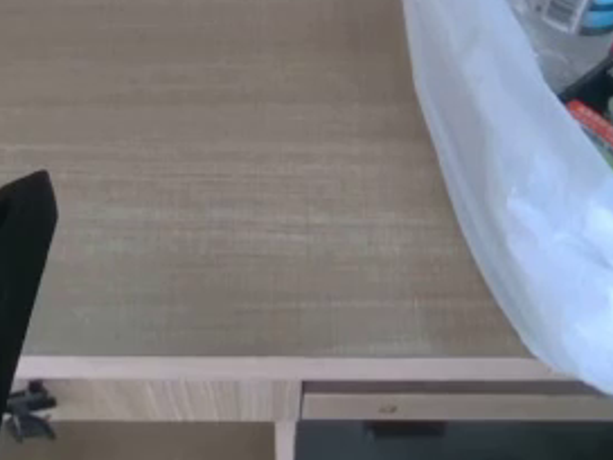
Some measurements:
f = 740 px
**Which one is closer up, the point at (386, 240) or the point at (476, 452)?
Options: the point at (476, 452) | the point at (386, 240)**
the point at (386, 240)

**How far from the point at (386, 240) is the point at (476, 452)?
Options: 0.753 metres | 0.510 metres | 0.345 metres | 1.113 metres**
0.753 metres

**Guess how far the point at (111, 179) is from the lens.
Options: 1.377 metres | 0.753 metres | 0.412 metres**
0.412 metres

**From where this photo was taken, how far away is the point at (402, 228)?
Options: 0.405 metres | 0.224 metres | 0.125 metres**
0.405 metres

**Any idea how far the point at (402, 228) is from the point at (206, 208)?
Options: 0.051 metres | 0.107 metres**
0.107 metres

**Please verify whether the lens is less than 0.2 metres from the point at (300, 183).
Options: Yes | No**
No

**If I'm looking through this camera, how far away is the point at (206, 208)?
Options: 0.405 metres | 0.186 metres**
0.405 metres

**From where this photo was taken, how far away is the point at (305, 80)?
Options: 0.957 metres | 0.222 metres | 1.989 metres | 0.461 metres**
0.461 metres

